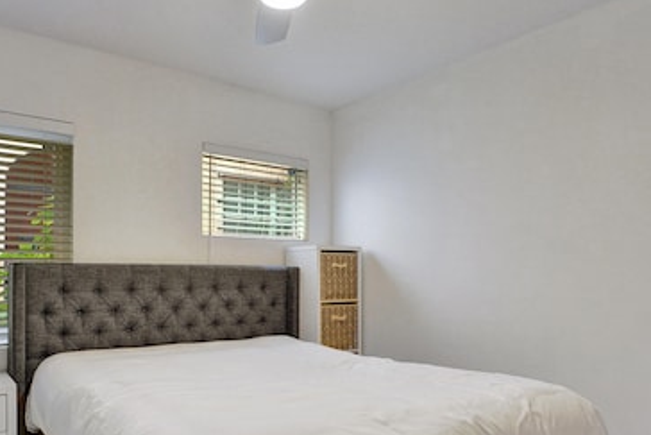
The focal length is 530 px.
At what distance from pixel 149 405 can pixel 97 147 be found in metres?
1.80

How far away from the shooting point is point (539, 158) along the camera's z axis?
2703mm

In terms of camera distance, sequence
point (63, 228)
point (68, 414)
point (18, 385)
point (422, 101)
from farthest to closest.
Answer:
point (422, 101) > point (63, 228) > point (18, 385) > point (68, 414)

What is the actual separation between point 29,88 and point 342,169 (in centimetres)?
203

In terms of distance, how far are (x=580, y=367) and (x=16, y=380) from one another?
262cm

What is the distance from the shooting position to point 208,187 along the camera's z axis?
3.29 metres

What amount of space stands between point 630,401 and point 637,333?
0.30 metres

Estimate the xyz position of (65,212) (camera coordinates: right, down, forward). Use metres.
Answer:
(-1.38, -0.02, 2.71)

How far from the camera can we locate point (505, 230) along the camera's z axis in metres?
2.80

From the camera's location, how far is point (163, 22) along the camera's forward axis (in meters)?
2.59

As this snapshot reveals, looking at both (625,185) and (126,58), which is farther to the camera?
(126,58)

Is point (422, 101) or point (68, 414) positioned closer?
point (68, 414)

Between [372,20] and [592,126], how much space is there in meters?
1.12

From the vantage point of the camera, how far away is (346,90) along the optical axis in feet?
11.7

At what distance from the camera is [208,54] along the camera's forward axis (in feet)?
9.72

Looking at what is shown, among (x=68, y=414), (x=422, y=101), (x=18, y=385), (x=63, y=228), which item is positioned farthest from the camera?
(x=422, y=101)

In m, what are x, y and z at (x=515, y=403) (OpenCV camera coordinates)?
(0.56, 0.56, 1.55)

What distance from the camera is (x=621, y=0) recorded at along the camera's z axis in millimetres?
2469

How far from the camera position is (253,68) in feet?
10.4

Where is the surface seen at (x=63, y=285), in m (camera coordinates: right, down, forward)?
(-1.32, 0.34, 2.54)

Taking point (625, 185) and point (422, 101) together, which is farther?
point (422, 101)

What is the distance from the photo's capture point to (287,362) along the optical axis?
2.29 m

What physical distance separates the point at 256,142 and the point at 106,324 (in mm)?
1539
